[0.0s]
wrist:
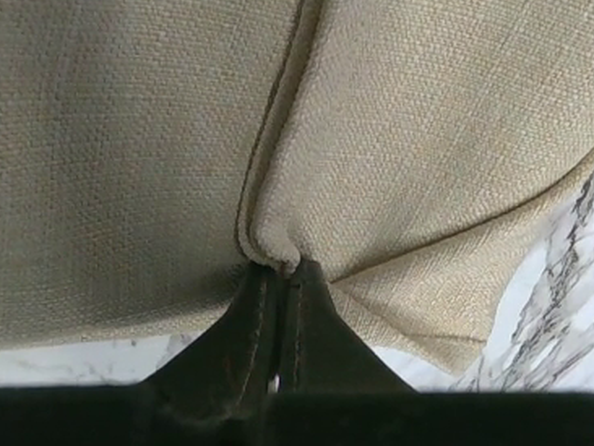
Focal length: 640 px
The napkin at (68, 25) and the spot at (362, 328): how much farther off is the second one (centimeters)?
I'd say 6.0 cm.
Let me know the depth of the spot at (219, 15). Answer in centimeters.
The spot at (219, 15) sits about 10.4 cm away.
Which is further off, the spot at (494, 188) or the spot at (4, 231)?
The spot at (494, 188) is deeper.
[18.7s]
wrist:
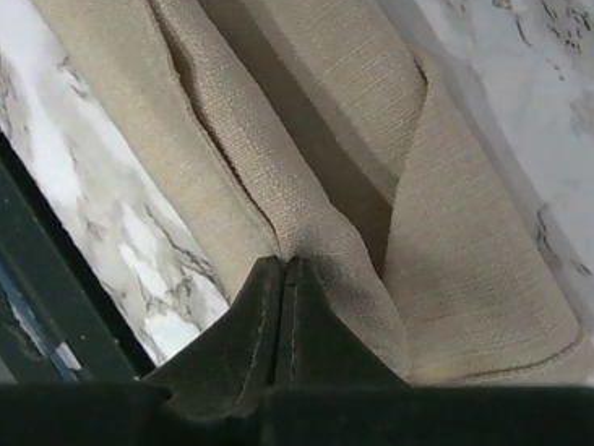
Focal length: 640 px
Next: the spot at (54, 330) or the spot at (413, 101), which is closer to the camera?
Looks like the spot at (413, 101).
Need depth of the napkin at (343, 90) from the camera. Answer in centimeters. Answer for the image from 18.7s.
The depth is 15.6 cm.
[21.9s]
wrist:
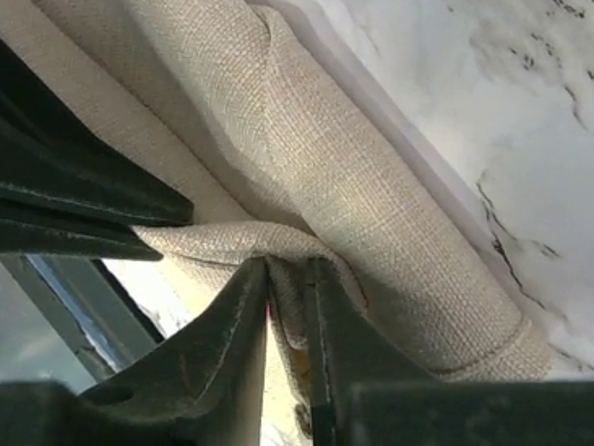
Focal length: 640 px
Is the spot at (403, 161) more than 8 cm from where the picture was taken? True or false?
True
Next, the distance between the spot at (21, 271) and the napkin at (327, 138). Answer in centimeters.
approx 31.1 cm
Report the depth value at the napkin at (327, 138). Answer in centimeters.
It's roughly 12.3 cm from the lens.
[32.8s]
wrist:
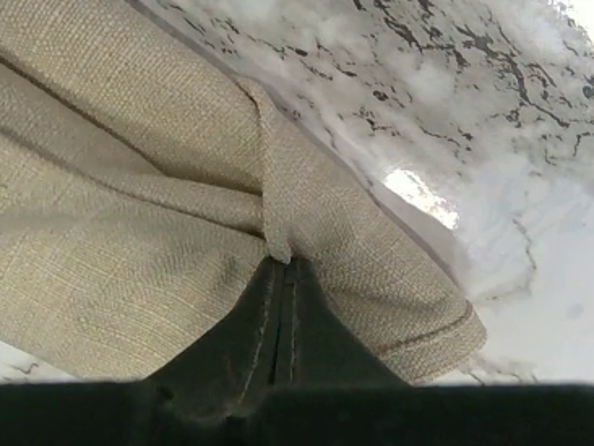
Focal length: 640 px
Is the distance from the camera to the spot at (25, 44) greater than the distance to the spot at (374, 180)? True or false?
False
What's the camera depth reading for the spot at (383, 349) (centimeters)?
Roughly 14.7 cm.
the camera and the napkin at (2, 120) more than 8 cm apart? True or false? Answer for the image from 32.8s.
True
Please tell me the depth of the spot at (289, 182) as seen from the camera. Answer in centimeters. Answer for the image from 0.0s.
I'd estimate 12.8 cm.
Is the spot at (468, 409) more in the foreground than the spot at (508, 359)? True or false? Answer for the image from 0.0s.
True
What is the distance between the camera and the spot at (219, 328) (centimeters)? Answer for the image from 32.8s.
Around 10.3 cm.
